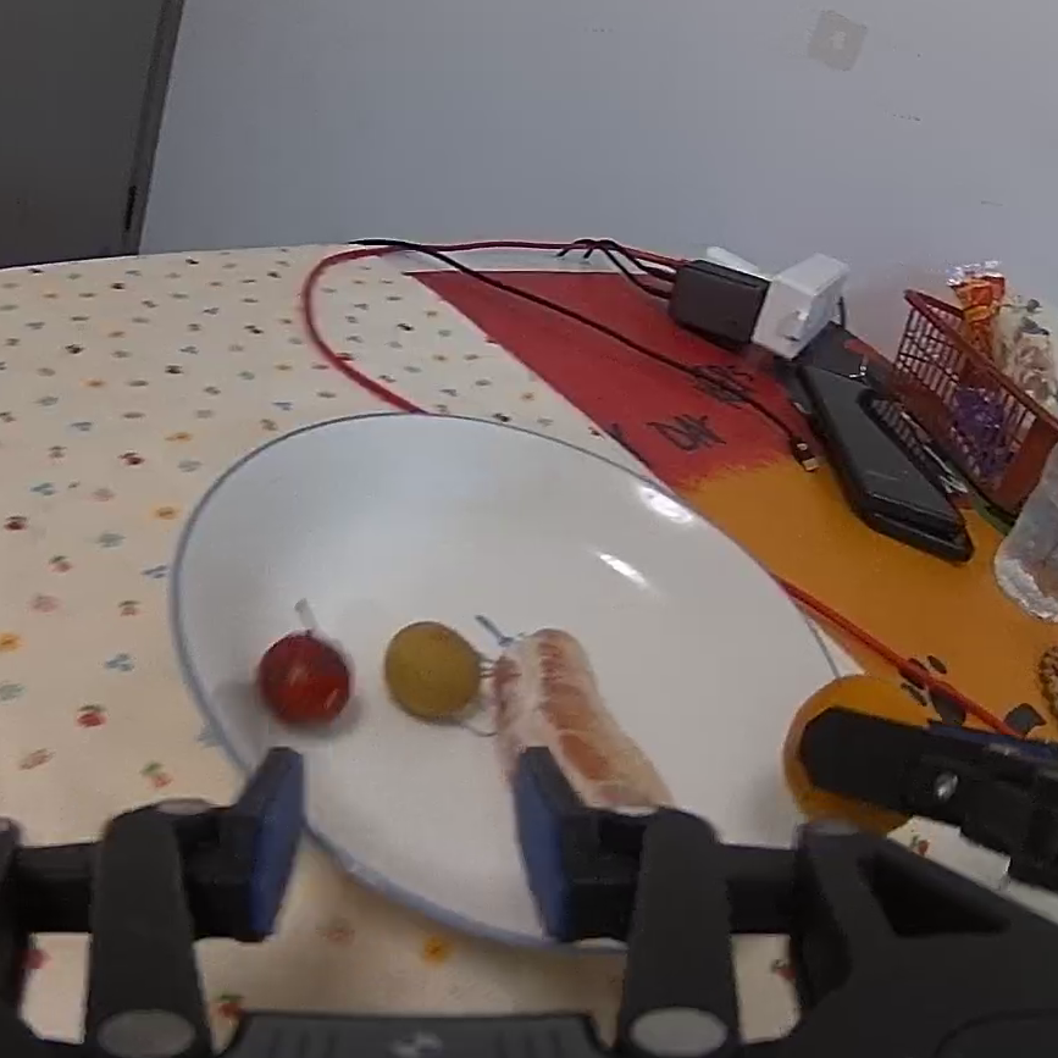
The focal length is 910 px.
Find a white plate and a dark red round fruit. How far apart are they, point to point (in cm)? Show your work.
White plate: at (387, 524), depth ≈ 30.3 cm
Dark red round fruit: at (299, 677), depth ≈ 22.3 cm
Difference in the image plane ≈ 4.5 cm
Depth difference = 30.3 - 22.3 = 8.0 cm
Total distance = √(difference in the image plane² + depth difference²) = √(4.5² + 8.0²) = 9.2 cm
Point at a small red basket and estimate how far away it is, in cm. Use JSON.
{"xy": [976, 413], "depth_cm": 56.7}
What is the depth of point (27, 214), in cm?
167.5
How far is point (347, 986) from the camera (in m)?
0.19
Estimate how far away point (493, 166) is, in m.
1.08
